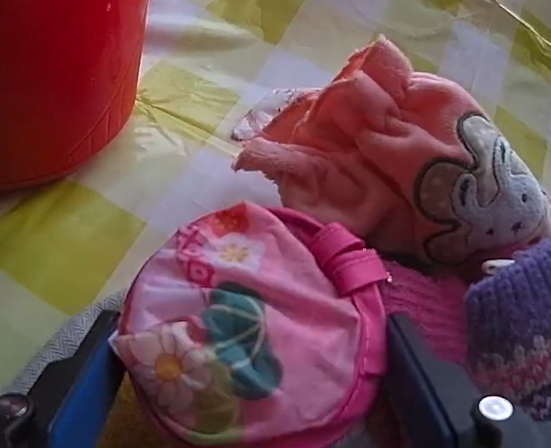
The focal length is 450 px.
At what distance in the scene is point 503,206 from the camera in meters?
0.16

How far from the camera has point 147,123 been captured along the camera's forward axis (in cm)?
22.6

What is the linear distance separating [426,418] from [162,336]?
61mm

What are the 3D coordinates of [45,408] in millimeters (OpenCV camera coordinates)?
(-45, 37, 76)

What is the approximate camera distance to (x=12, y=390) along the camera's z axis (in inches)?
5.15

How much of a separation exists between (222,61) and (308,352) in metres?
0.22

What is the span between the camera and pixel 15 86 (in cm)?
13.2

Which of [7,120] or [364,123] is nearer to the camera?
[7,120]

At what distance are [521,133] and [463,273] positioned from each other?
0.20m

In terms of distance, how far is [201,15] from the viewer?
282 millimetres

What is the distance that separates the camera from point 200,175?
219mm

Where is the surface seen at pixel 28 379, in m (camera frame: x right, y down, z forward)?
(-0.085, 0.055, 0.134)

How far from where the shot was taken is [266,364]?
0.324 ft

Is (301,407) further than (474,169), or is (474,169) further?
(474,169)

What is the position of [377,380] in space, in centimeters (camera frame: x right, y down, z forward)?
(2.6, 3.9, 10.7)

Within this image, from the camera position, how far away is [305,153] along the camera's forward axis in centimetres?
18.0

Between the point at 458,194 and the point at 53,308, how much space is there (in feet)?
0.52

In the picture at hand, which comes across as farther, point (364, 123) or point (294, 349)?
point (364, 123)

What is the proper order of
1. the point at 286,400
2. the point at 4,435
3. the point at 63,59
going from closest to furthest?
the point at 4,435 → the point at 286,400 → the point at 63,59

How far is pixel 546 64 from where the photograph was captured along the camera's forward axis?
1.077 feet

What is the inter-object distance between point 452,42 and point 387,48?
19.3cm

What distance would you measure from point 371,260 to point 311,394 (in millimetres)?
44

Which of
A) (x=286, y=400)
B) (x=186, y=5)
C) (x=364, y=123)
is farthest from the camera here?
(x=186, y=5)
